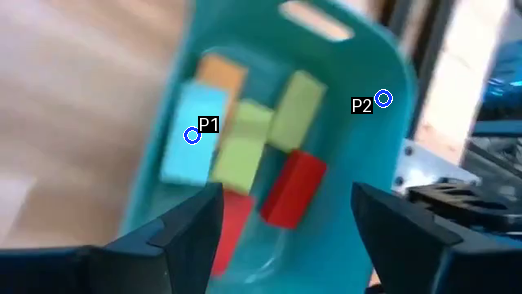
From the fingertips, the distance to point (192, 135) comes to 78 mm.
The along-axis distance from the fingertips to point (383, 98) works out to 95 mm.
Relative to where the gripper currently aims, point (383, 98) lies 74 mm right and 22 mm up.
